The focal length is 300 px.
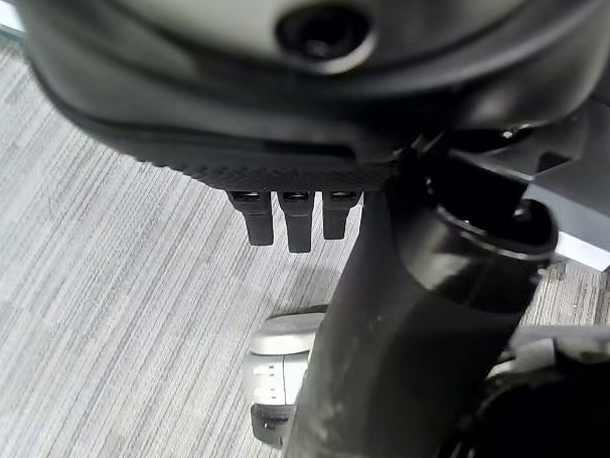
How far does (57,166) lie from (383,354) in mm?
829

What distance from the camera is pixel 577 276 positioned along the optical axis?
0.61 meters

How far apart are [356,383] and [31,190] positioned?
0.83 meters

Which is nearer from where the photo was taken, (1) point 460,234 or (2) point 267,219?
(1) point 460,234

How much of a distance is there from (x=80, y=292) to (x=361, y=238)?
2.374ft

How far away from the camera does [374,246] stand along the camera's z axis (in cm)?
7.1

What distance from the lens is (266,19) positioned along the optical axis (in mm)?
44

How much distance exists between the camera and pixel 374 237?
0.07 meters

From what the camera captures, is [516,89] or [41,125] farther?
[41,125]

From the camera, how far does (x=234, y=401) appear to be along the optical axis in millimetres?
601

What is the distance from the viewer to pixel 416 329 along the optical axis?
0.210 ft

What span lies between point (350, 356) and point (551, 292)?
0.73 m

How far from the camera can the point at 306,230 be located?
16.2 centimetres

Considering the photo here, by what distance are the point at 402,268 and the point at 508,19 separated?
0.04m

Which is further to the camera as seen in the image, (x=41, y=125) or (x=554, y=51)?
(x=41, y=125)

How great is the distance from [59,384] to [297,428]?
678mm

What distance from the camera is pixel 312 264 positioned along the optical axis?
680 millimetres

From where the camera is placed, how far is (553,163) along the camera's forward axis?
0.06m

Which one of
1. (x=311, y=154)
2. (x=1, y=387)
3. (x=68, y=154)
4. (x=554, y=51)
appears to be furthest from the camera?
(x=68, y=154)

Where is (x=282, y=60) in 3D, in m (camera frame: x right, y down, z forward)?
(-0.003, -0.025, 0.048)

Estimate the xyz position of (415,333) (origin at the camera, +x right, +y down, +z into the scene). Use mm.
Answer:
(24, 23, 64)

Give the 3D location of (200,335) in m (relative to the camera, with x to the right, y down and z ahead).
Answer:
(-0.209, 0.216, 0.626)

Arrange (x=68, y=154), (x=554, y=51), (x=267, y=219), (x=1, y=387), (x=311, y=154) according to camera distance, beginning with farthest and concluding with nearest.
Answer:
(x=68, y=154)
(x=1, y=387)
(x=267, y=219)
(x=311, y=154)
(x=554, y=51)
